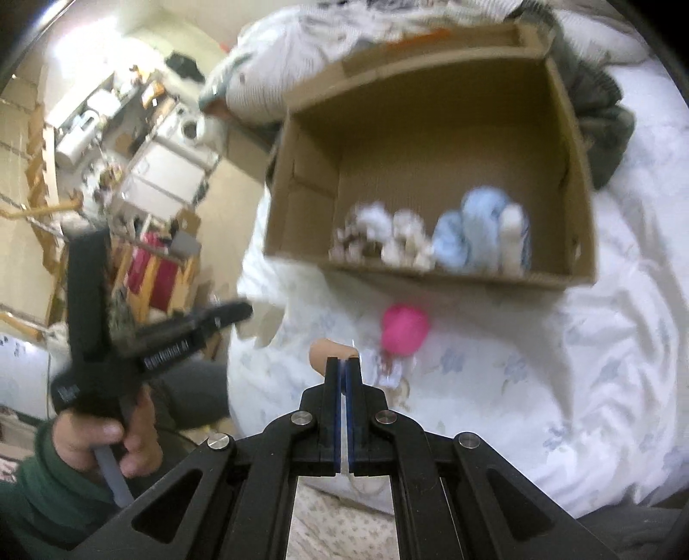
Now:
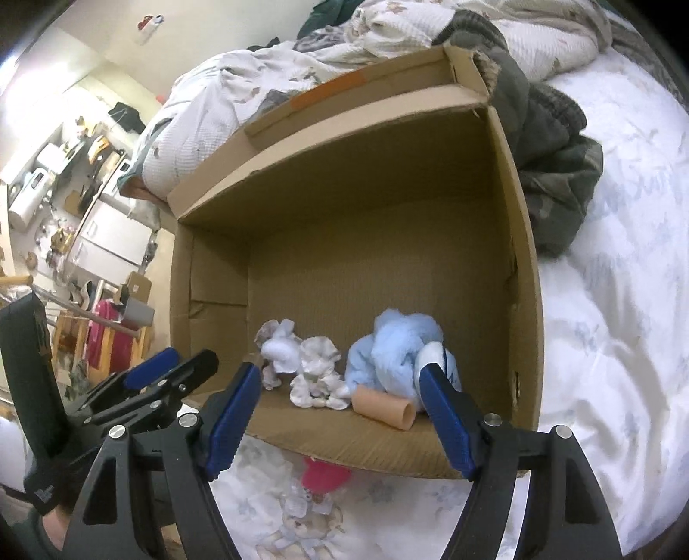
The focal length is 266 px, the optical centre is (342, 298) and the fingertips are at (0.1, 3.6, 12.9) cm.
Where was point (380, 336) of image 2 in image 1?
[471, 199]
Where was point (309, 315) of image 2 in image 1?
[394, 204]
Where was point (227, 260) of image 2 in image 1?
[324, 155]
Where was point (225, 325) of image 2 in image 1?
[317, 208]
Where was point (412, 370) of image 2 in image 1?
[497, 224]
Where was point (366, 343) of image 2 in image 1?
[450, 216]
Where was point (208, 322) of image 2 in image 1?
[304, 199]
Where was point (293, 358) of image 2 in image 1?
[386, 227]
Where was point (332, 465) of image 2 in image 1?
[414, 309]
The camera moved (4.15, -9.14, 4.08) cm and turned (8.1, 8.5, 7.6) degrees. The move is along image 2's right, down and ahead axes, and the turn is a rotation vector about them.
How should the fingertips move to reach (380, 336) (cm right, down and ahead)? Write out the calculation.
Match in image 1: (471, 199)
Lens distortion: too large to triangulate
Estimated depth ≈ 17.4 cm
Right of the camera = (x - centre x) × depth / focal length = (380 - 342) × 17.4 / 266 = 2.5 cm
Down from the camera = (y - centre y) × depth / focal length = (336 - 298) × 17.4 / 266 = 2.5 cm
From the fingertips = (right, down, depth) - fingertips = (2.5, 2.5, 17.4) - (0.1, 3.6, 12.9) = (2.4, -1.1, 4.5) cm
Between the fingers? no
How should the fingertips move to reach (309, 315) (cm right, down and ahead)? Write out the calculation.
Match in image 1: (394, 204)
Lens distortion: too large to triangulate
Estimated depth ≈ 26.3 cm
Right of the camera = (x - centre x) × depth / focal length = (309 - 342) × 26.3 / 266 = -3.3 cm
Down from the camera = (y - centre y) × depth / focal length = (315 - 298) × 26.3 / 266 = 1.7 cm
From the fingertips = (right, down, depth) - fingertips = (-3.3, 1.7, 26.3) - (0.1, 3.6, 12.9) = (-3.4, -1.9, 13.4) cm
Between the fingers? no
